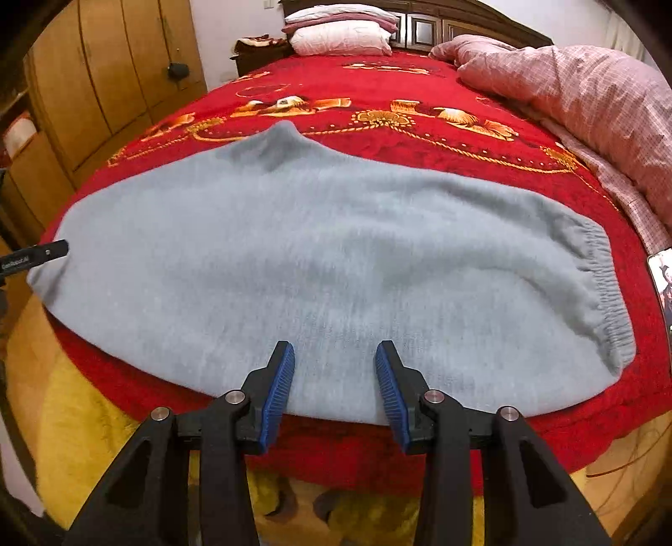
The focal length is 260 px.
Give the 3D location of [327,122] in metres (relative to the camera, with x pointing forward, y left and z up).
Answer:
(0.280, 0.011, 0.199)

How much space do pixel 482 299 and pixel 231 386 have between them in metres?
0.14

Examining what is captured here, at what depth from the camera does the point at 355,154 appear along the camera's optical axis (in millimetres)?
221

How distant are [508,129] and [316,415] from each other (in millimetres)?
457

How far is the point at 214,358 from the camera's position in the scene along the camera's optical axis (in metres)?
0.12

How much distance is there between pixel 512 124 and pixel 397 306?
44.7 centimetres

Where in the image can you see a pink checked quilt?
(588, 97)

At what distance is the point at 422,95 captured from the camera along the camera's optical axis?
379mm

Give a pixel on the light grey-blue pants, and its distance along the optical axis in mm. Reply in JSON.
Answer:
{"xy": [318, 261], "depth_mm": 141}

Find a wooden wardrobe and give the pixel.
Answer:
(113,71)

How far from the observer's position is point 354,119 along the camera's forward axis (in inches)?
11.04

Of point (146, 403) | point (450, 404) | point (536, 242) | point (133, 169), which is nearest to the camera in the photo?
point (450, 404)

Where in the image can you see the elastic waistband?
[605,286]

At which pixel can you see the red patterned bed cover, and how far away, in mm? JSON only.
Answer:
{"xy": [378, 109], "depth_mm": 308}

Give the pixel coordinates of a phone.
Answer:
(663, 281)

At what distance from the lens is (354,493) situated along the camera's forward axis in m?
0.09

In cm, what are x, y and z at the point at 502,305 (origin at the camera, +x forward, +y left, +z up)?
(11.9, -9.0, -1.3)

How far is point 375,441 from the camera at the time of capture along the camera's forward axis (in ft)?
0.33

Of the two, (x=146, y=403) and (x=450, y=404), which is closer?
(x=450, y=404)

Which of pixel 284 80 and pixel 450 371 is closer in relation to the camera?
pixel 450 371

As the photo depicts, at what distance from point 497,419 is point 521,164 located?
0.30 meters

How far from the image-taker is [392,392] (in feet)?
0.27

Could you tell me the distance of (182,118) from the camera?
38.7 cm
